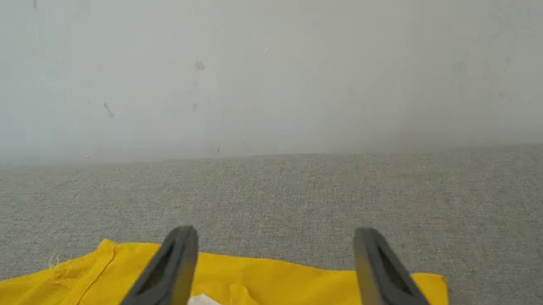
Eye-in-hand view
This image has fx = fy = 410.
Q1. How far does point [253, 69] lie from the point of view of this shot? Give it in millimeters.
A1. 426 mm.

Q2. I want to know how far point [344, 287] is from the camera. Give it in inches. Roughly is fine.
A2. 9 in.

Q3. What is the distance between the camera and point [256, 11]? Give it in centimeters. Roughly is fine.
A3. 39 cm.

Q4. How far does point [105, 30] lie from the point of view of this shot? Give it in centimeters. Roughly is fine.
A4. 42 cm.

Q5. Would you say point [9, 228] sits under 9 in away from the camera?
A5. No.

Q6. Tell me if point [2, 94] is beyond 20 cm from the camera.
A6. Yes.

